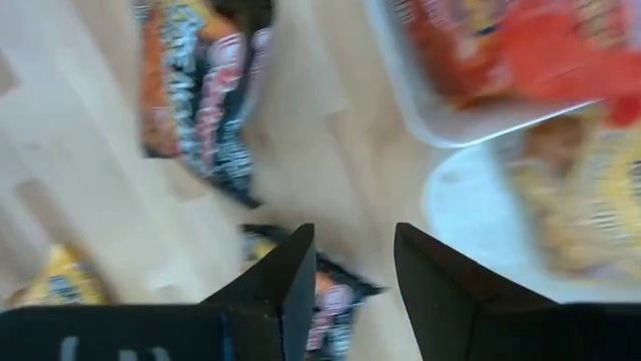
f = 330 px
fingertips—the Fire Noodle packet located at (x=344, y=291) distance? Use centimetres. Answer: 16.5 centimetres
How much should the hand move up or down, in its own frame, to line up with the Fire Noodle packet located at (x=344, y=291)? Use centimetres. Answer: 11.7 centimetres down
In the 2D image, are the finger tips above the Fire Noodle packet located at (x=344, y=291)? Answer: yes
